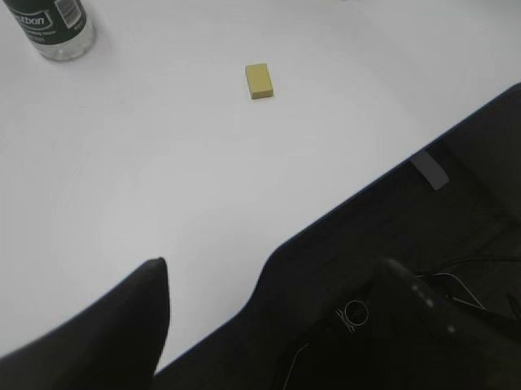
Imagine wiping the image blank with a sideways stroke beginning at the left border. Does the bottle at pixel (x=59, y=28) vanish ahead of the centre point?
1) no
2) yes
2
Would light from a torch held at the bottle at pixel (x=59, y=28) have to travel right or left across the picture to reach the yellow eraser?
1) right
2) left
1
